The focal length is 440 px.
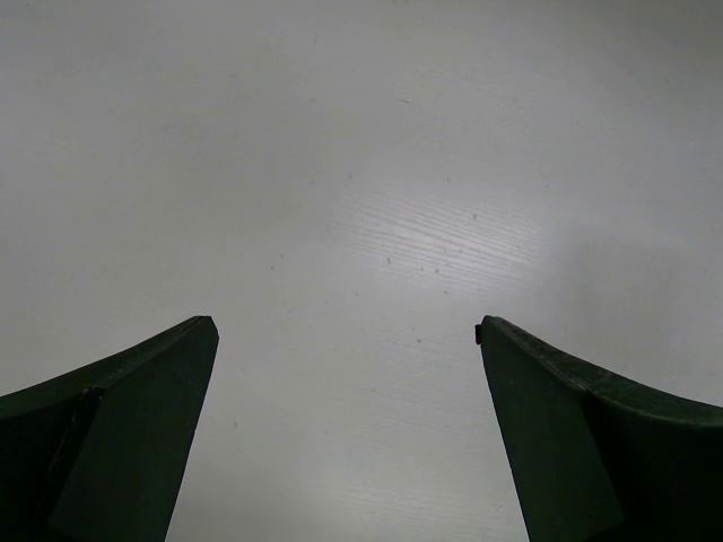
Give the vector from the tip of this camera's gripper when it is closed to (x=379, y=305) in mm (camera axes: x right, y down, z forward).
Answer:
(18, 7, 225)

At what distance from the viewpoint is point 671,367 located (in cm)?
40.9

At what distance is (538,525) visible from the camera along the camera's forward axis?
0.10m

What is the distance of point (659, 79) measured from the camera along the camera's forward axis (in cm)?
44.6

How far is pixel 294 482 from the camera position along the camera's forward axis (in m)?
0.35

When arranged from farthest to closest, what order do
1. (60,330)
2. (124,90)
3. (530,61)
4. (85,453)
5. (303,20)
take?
(530,61) → (303,20) → (124,90) → (60,330) → (85,453)

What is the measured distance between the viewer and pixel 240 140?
0.37 m

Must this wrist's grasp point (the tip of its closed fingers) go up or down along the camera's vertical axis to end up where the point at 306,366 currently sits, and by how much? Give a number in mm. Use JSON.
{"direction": "down", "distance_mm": 56}

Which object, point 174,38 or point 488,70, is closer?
point 174,38

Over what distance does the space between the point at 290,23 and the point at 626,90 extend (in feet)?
1.10

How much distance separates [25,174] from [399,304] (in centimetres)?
31.7

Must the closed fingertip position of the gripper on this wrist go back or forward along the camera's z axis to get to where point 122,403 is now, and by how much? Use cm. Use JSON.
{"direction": "back", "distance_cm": 5.6}

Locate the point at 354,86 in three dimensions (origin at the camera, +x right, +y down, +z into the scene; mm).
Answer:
(-9, -171, 395)

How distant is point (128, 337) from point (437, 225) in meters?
0.27

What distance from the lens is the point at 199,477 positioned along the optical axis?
33.7cm

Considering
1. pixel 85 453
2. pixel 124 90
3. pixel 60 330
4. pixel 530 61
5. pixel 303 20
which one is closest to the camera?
pixel 85 453

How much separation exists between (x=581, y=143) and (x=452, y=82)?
138 mm

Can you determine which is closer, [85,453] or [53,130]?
[85,453]

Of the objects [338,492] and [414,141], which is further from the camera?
[414,141]

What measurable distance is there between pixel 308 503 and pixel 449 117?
1.155 ft

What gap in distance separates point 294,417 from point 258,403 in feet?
0.10

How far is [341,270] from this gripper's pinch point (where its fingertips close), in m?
0.23

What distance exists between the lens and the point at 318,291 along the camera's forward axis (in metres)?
0.37

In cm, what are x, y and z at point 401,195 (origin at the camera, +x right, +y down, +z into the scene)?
(3.3, -7.2, 39.0)

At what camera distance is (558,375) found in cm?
9.2

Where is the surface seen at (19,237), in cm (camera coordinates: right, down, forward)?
(-26.7, -3.1, 33.9)

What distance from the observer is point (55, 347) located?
0.33 m
